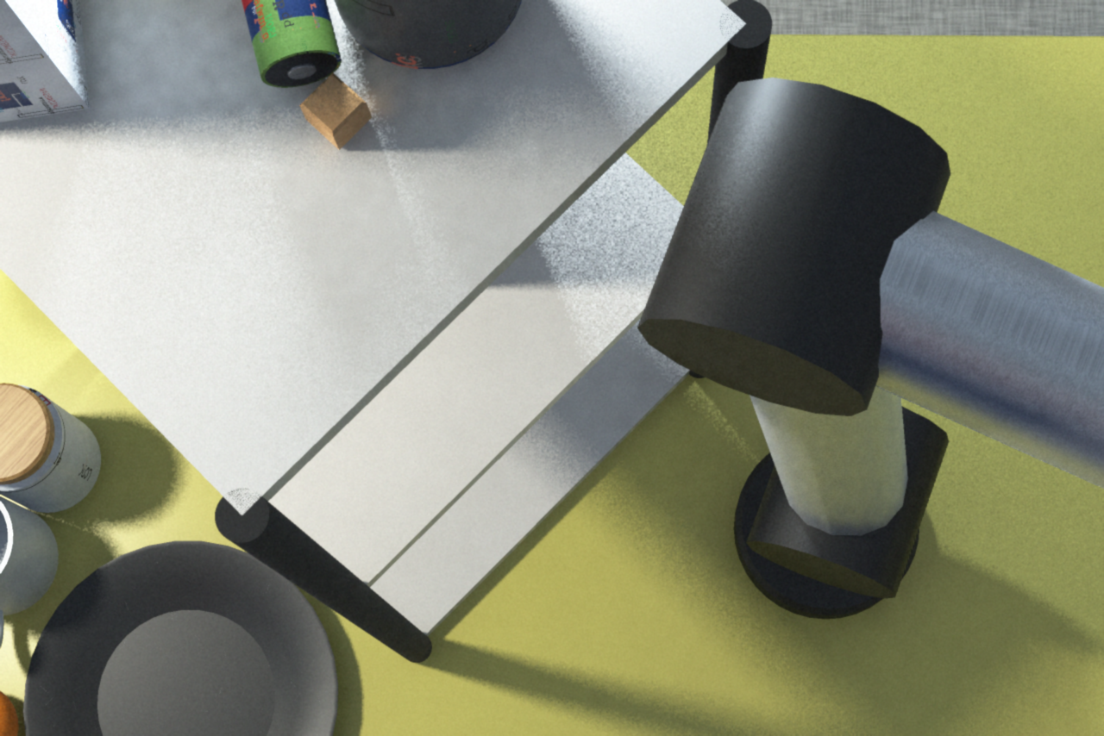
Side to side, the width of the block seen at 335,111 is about 2.3cm.
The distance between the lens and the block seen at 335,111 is 77.2cm.
